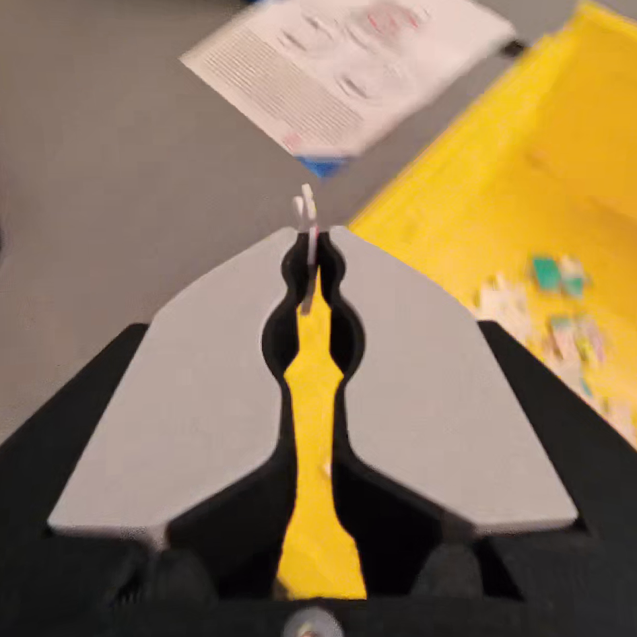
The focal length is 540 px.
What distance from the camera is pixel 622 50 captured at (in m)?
0.261

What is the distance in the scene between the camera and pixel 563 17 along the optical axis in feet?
1.314

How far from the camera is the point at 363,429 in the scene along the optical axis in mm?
78

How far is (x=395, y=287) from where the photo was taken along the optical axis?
0.105 metres

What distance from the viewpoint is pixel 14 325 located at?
30.1 centimetres

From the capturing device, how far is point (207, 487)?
0.232ft

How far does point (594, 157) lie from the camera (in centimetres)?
31.3
